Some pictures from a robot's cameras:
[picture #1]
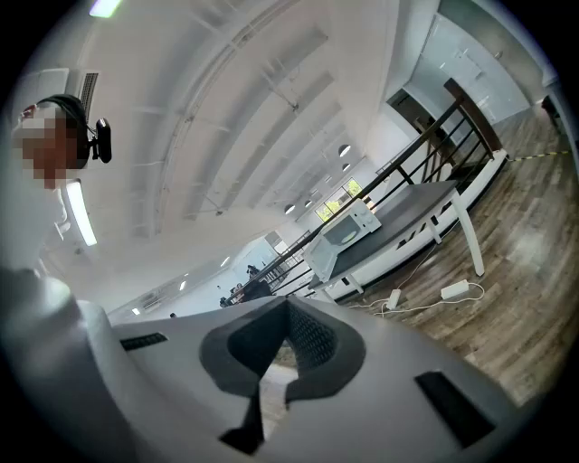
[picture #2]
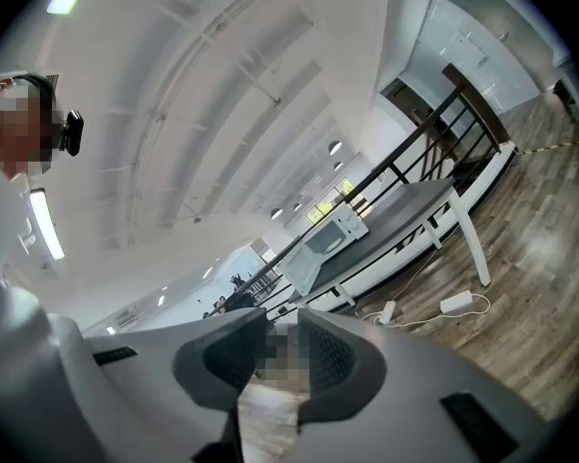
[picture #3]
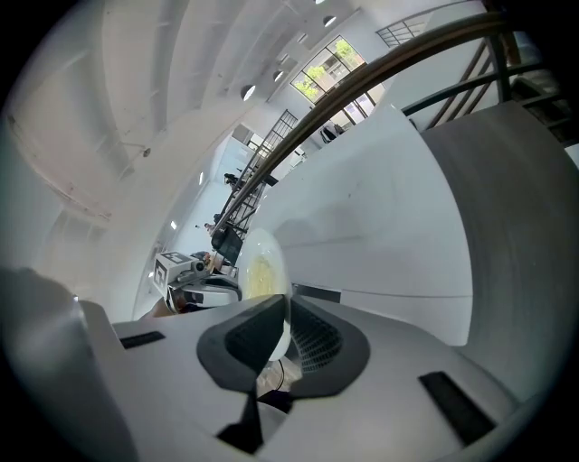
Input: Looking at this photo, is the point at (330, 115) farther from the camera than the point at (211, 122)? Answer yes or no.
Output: No
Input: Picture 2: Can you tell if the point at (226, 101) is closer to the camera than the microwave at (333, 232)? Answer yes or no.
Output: No
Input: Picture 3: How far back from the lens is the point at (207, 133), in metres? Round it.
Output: 3.3
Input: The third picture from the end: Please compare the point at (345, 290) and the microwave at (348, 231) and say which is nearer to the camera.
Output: microwave at (348, 231)
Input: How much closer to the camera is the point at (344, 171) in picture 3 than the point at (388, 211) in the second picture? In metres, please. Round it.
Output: 0.8
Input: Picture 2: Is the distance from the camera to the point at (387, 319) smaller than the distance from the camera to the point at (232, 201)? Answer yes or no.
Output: Yes
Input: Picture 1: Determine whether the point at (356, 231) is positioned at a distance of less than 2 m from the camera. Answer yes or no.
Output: Yes
